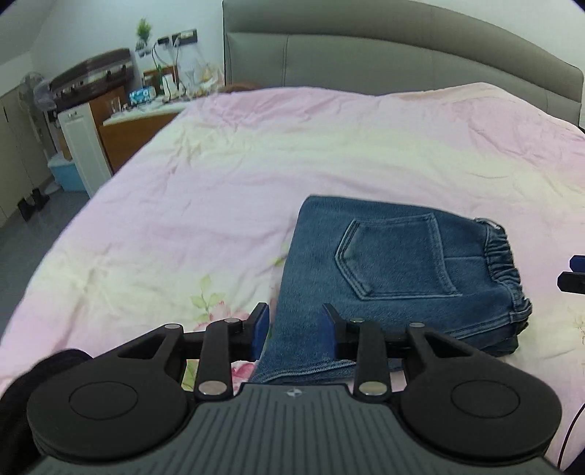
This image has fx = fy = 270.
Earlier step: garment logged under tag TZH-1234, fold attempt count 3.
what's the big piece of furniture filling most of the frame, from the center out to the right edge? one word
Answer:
Bed
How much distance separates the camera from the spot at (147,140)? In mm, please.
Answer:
1140 mm
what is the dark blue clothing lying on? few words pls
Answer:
on the white bed sheet
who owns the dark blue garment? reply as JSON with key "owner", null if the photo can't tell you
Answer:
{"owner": null}
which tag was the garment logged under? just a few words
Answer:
tag TZH-1234
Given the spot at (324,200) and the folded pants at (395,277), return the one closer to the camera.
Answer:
the folded pants at (395,277)
